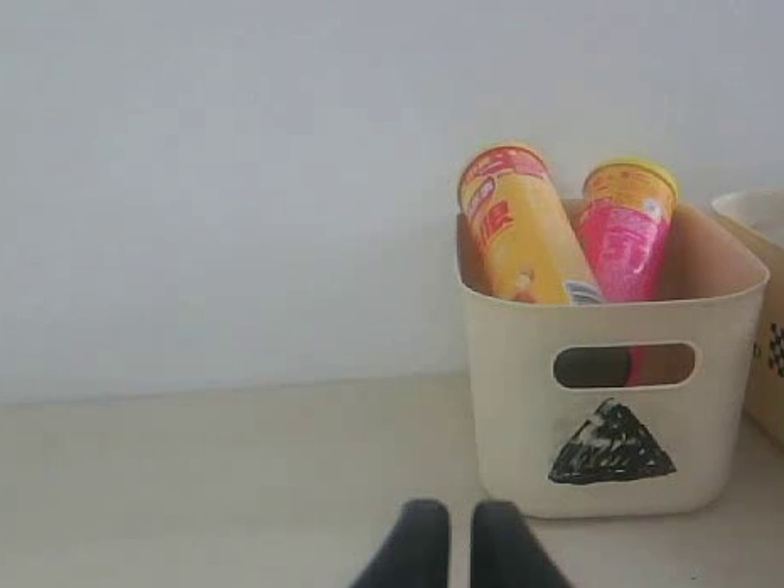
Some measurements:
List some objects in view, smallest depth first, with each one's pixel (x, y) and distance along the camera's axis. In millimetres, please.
- beige plastic bin: [545, 447], 474 mm
- orange chip canister: [521, 229], 523 mm
- orange chip canister: [626, 214], 572 mm

